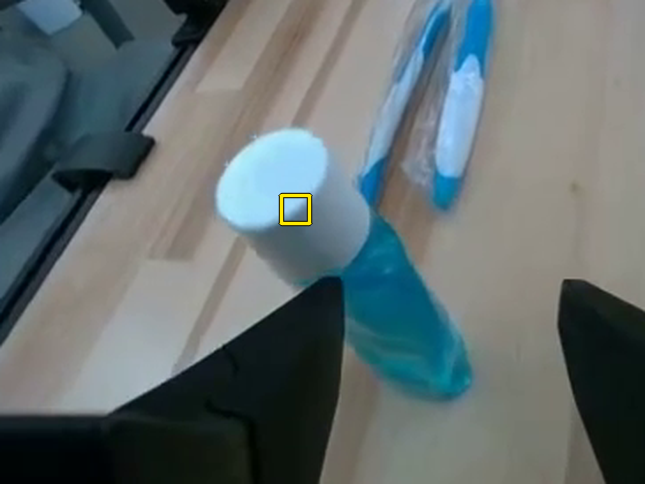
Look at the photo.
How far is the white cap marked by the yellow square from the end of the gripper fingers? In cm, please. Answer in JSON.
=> {"result_cm": 3.6}
